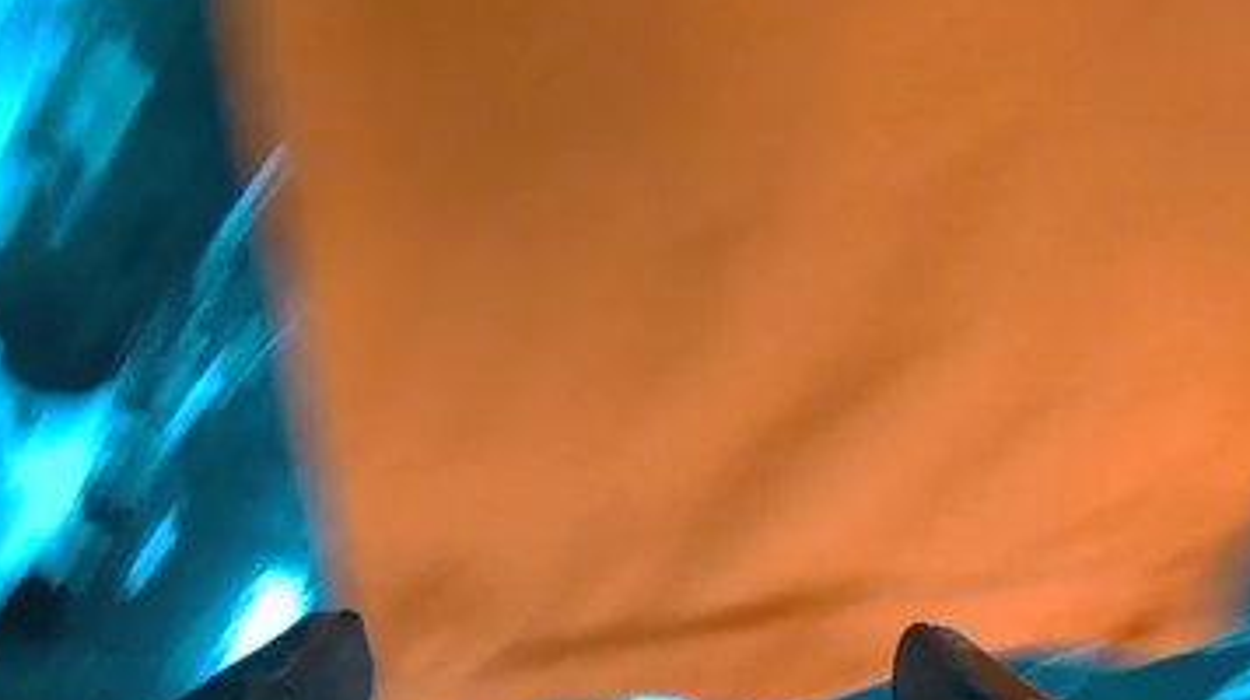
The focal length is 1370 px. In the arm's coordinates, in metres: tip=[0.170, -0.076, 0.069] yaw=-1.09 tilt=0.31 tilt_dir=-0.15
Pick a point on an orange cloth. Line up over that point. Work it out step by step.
Orange cloth: at (905, 99)
Spot straight below the gripper: (566, 398)
Offset right in the picture ~ 0.044 m
Offset up in the picture ~ 0.041 m
Picture right, in the arm's axes = (cos(yaw), sin(yaw)) = (cos(-1.09), sin(-1.09)) = (0.462, -0.887)
Picture up, in the arm's axes = (-sin(yaw), cos(yaw)) = (0.887, 0.462)
Move = offset right * picture right + offset up * picture up = 0.044 * (0.462, -0.887) + 0.041 * (0.887, 0.462) = (0.057, -0.020) m
Target = tip + move = (0.170, -0.076) + (0.057, -0.020) = (0.227, -0.096) m
Distance to move = sqrt(0.057**2 + (-0.020)**2) = 0.060 m
Already lined up (within 0.02 m)? 0.060 >= 0.02, so no
